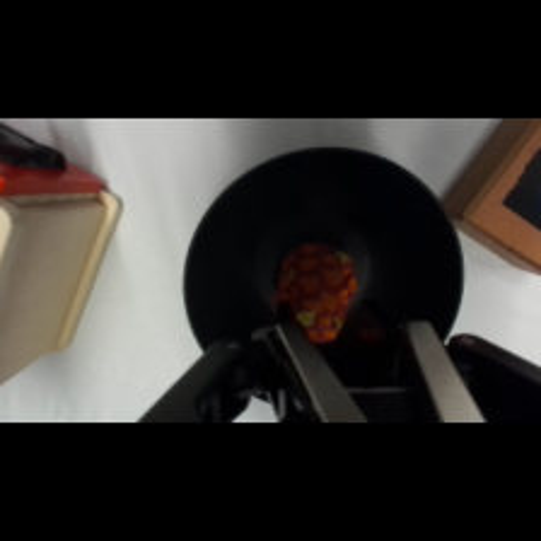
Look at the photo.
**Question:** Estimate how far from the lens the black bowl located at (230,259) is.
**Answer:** 218 millimetres

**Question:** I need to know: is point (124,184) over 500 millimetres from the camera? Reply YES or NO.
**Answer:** NO

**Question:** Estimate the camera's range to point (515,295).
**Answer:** 246 millimetres

